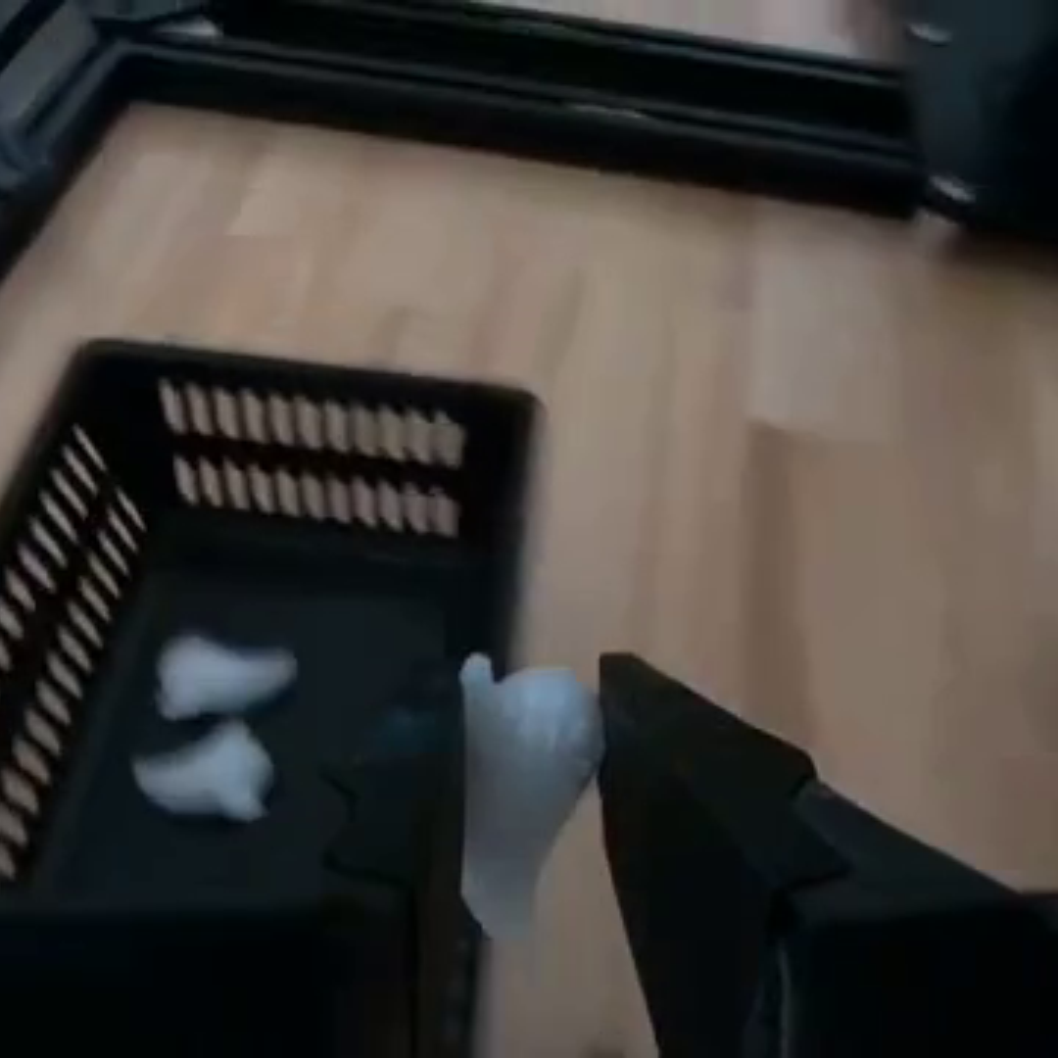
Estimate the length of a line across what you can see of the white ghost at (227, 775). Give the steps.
Physical size ≈ 2.6 cm
Edge pixels: (159, 805), (267, 759)
Size in the image = √((267 − 159)² + (805 − 759)²) = 117 px
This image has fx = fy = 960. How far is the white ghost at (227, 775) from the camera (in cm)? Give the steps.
Depth = focal length × physical size / size in the image = 960 × 2.6 / 117 = 21.3 cm
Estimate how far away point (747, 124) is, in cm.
34.7
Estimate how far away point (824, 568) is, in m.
0.26
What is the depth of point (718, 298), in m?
0.32
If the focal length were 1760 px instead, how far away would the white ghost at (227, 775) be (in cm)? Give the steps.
Depth = focal length × physical size / size in the image = 1760 × 2.6 / 117 = 39.1 cm
